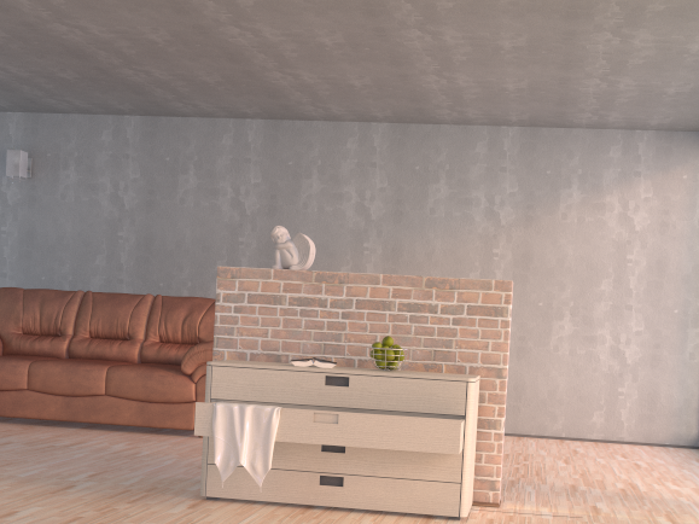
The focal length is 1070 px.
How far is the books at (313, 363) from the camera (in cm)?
480.9
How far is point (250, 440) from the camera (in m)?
4.429
